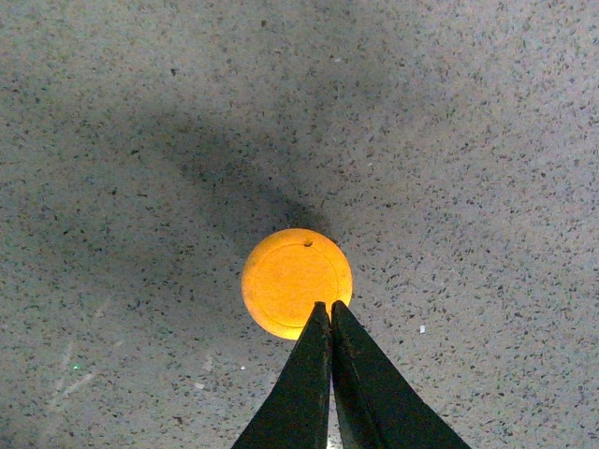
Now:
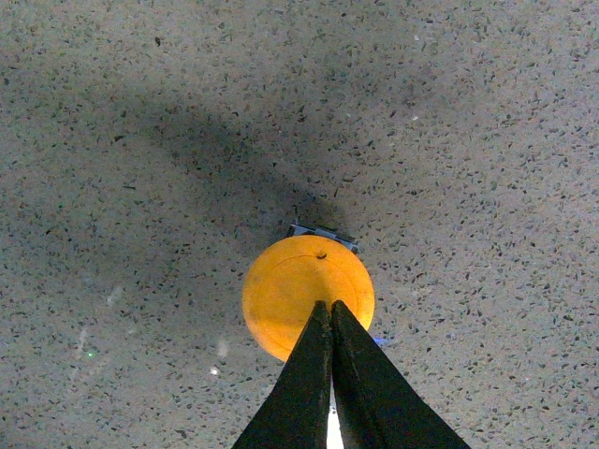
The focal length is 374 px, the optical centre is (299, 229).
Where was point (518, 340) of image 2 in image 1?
[477, 334]
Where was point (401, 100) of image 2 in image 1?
[378, 128]
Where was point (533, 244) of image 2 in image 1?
[488, 251]
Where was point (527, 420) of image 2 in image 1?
[485, 405]
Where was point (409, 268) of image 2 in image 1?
[384, 270]
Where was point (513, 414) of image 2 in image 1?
[474, 400]
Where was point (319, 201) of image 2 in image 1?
[308, 211]
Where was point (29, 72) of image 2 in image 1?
[58, 93]
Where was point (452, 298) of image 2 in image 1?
[421, 297]
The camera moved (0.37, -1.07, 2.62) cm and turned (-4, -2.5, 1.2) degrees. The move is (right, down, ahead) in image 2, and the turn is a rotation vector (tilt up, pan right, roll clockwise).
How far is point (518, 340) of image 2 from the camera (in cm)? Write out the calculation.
In image 1: (477, 334)
Lens distortion: small
With the camera's turn undone = (477, 334) rotated by (4, 2.5, -1.2) degrees = (496, 304)
Parallax in y = 304 - 340 = -36 px
Pixels from centre = 304 - 229 = 75 px
Depth = (focal length * move down - pixels from centre * move ahead) / parallax = (374 * (-1.07) - 75 * 2.62) / (-36) = (-400.18 - 196.5) / (-36) = -596.68 / (-36) = 16.6 cm
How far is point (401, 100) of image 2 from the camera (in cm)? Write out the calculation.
In image 1: (378, 128)
Lens distortion: small
With the camera's turn undone = (378, 128) rotated by (4, 2.5, -1.2) degrees = (395, 96)
Parallax in x = 395 - 401 = -6 px, too small to triangulate
Depth ~ 16.5 cm
